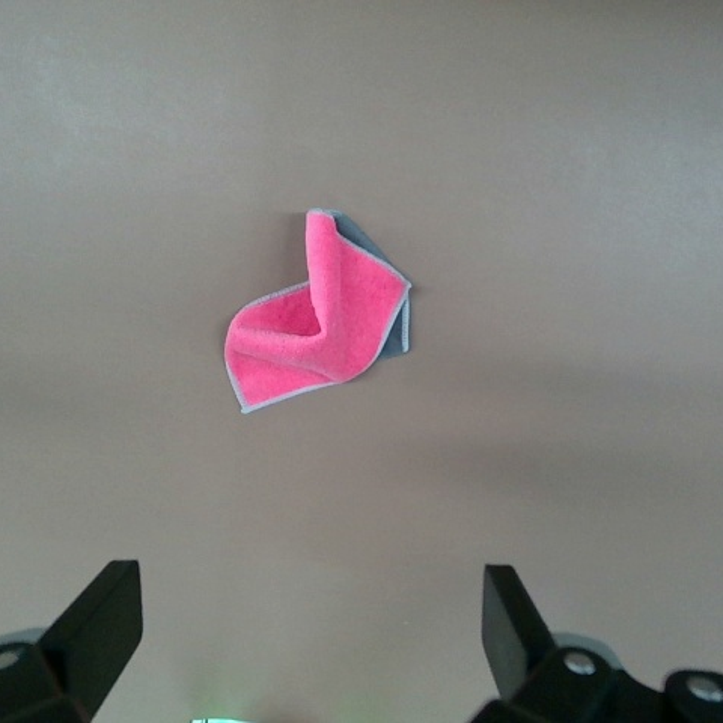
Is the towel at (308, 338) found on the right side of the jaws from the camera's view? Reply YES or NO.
NO.
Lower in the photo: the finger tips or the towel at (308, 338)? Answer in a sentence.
In the photo, the finger tips appear lower than the towel at (308, 338).
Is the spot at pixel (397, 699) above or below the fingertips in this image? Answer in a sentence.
In the image, the spot at pixel (397, 699) is below the fingertips.
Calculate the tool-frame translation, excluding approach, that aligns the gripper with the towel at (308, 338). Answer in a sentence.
It's 1.2 in left and 1.5 in up in the gripper's frame.
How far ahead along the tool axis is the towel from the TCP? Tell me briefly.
15.1 in forward.
